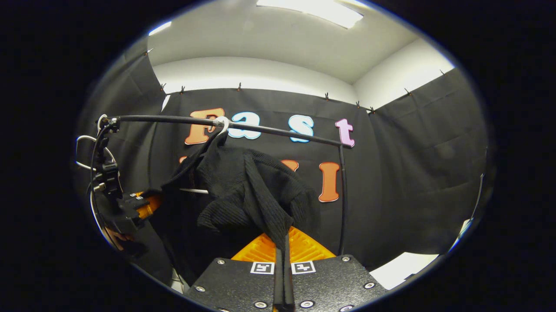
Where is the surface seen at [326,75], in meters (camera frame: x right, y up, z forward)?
(0.926, 1.840, 2.110)

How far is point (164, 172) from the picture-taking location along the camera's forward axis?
0.75 meters

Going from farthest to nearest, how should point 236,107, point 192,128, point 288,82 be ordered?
point 288,82 > point 236,107 > point 192,128

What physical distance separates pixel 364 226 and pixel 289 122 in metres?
1.13

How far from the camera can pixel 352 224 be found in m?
0.84

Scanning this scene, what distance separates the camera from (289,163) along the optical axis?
0.93 m

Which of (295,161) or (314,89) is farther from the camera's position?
(314,89)

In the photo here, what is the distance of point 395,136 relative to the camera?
92.7cm

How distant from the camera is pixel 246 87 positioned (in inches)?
42.91

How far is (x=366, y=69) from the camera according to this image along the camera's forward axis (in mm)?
1703

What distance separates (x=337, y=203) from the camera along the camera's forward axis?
2.838 feet

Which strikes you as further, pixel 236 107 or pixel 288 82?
pixel 288 82

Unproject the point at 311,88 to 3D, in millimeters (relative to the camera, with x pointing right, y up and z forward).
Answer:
(506, 1261, 1880)

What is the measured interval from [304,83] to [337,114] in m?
1.20

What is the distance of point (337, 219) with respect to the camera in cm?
82.6

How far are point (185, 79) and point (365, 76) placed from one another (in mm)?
3091

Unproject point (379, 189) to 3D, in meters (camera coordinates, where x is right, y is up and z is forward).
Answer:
(0.886, -0.303, 0.966)

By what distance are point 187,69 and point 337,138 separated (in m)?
2.22

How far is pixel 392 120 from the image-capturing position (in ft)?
3.18

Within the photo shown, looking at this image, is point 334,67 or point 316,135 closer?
point 316,135

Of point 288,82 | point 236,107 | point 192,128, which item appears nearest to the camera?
point 192,128

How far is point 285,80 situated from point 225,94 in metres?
1.23

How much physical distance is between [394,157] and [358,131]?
0.44 meters
